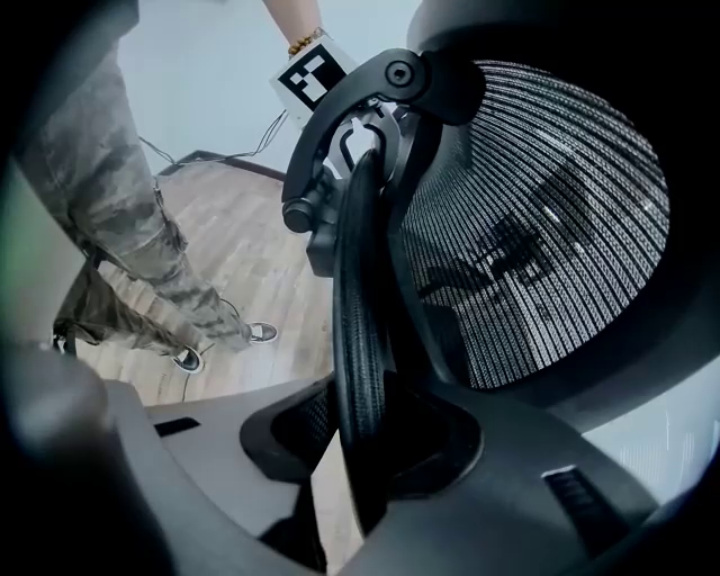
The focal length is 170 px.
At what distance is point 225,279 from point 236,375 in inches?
21.02

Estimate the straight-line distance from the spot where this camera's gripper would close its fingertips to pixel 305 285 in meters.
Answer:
1.004

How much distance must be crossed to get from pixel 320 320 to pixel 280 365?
0.332m

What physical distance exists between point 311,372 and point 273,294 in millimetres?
489

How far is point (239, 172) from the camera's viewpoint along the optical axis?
4.348 feet

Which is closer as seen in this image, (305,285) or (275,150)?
(305,285)

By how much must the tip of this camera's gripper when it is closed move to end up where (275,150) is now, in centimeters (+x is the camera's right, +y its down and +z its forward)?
(-87.3, -143.9, 123.6)

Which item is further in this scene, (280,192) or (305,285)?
(280,192)

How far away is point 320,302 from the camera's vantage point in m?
1.036

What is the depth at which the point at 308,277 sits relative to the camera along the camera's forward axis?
1087 millimetres

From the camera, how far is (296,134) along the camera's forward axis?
124.5 cm

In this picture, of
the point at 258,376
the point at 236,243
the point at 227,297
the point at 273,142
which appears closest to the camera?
the point at 258,376

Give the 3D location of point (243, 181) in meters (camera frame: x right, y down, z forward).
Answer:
(-1.131, -1.005, 1.283)

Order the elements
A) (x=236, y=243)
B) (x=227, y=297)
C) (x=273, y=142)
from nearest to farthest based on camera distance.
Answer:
(x=227, y=297) < (x=236, y=243) < (x=273, y=142)

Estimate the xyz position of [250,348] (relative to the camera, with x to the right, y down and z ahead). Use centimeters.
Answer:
(-55.6, 30.8, 73.4)

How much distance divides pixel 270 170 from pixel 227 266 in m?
1.247

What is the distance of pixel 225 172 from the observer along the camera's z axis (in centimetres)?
124.7

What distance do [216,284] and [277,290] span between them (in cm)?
36.0

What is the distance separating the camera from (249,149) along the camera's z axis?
131.3cm

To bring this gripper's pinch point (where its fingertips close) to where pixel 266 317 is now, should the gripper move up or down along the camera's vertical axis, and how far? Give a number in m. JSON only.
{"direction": "down", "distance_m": 0.116}

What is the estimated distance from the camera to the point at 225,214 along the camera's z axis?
1.032 m

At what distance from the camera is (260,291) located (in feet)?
2.933

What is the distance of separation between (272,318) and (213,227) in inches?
32.20

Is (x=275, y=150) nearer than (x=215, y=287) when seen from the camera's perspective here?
No

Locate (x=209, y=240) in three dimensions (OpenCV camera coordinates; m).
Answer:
(-1.007, -0.308, 0.886)

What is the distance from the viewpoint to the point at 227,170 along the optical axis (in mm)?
1276
